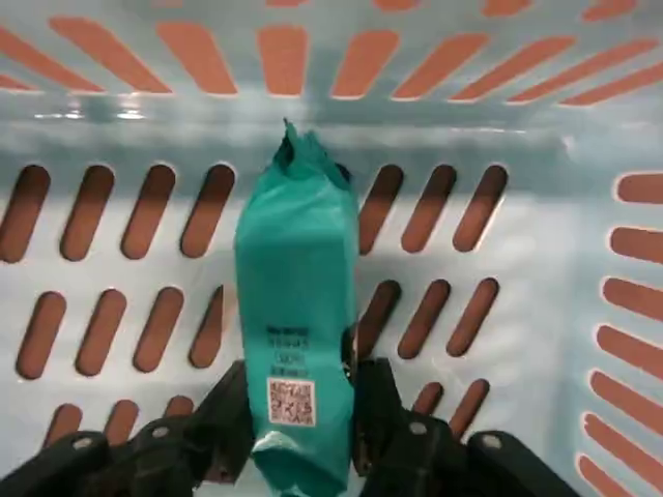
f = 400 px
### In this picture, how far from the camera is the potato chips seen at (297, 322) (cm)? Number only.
10.3

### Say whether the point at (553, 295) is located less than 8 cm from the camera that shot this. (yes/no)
no

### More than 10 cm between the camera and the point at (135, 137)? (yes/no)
yes

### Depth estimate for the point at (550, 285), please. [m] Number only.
0.173

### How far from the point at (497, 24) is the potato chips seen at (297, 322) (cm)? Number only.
7.9

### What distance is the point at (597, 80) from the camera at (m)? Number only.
0.111

